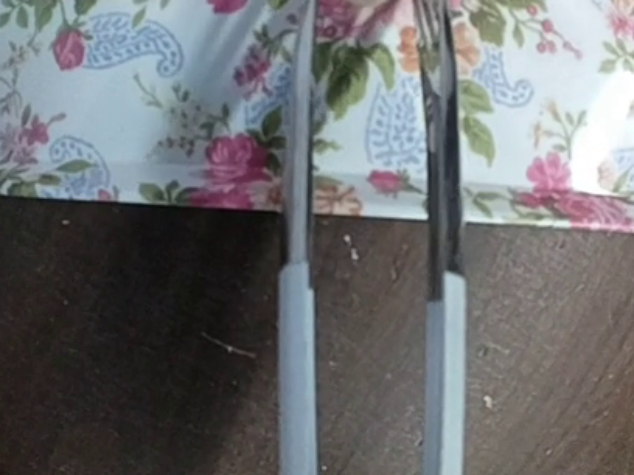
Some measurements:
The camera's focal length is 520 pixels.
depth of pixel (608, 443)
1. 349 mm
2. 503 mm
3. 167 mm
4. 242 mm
3. 167 mm
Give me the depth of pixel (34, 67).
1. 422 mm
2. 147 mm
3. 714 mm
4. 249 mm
2. 147 mm
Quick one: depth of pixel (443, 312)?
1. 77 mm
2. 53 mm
1. 77 mm
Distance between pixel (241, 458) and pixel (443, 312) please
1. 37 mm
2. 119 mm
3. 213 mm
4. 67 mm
2. 119 mm
